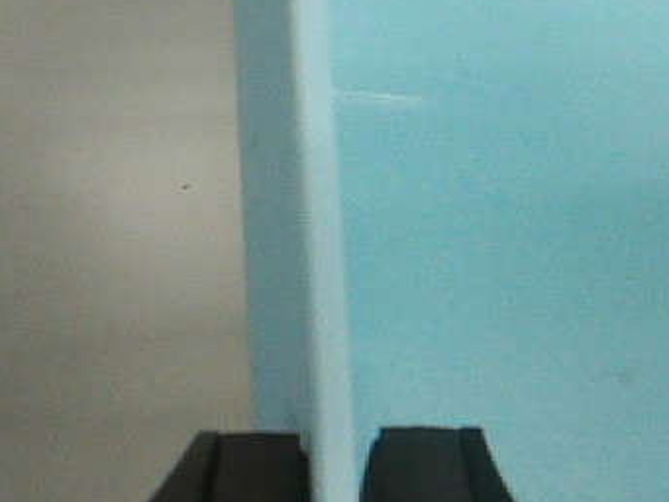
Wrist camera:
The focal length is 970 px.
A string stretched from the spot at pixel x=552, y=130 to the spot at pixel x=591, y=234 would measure 2.5 cm.
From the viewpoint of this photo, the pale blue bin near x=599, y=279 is 21.4 cm away.
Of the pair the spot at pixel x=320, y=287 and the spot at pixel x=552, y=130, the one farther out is the spot at pixel x=552, y=130.
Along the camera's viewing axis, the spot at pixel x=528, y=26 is 22.7 cm out.
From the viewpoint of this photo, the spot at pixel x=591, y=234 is 21.6 cm away.
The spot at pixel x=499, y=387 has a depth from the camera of 20.2 cm.
